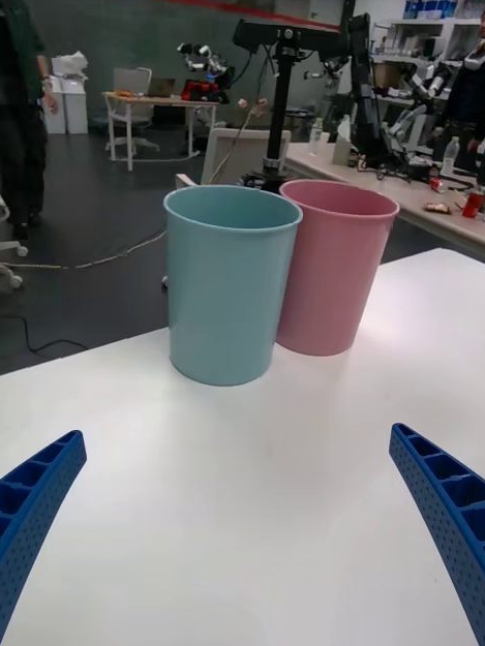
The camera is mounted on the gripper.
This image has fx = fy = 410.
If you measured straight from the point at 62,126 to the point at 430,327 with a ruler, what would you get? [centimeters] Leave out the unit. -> 634.4
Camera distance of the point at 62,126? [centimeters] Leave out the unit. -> 565.8
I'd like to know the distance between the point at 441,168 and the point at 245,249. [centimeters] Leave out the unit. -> 217.4
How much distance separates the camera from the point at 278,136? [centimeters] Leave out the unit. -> 99.2
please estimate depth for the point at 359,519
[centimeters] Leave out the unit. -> 39.1
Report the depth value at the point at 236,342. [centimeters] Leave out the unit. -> 50.3
